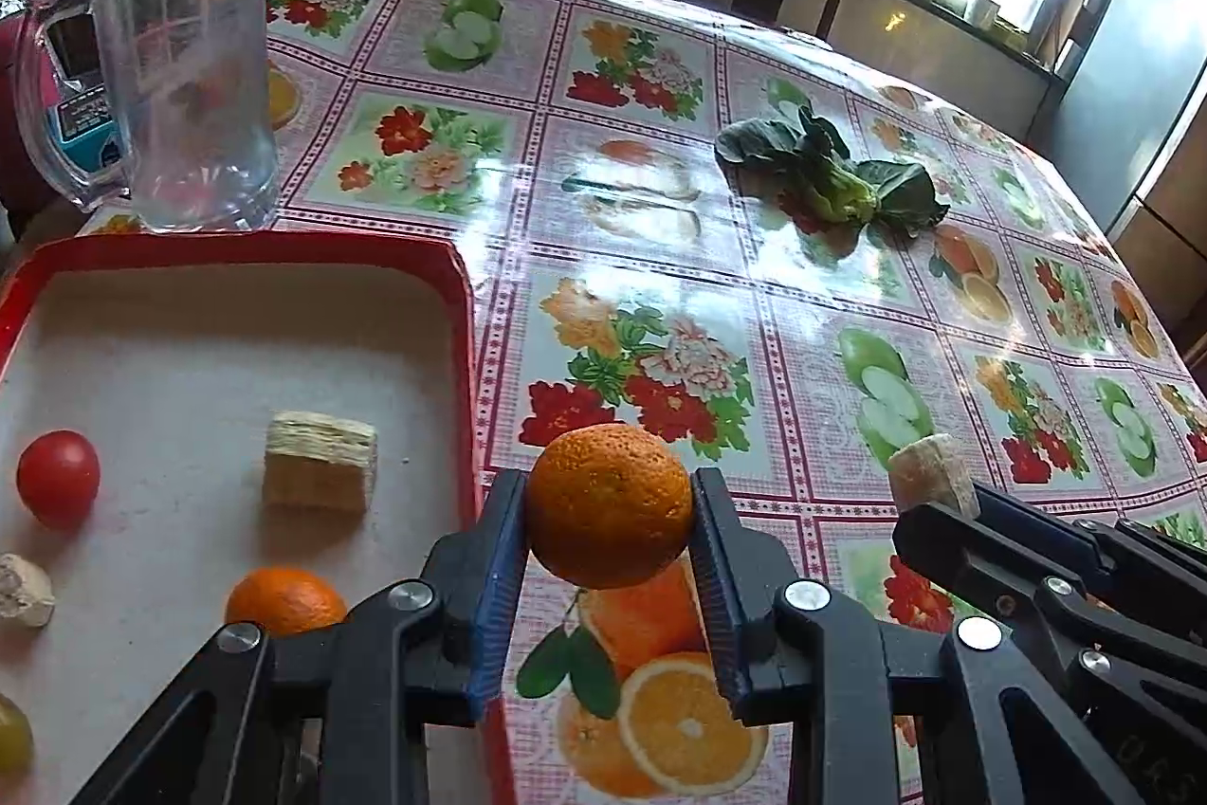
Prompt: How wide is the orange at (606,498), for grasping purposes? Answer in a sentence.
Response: The breadth of the orange at (606,498) is about 3.1 cm.

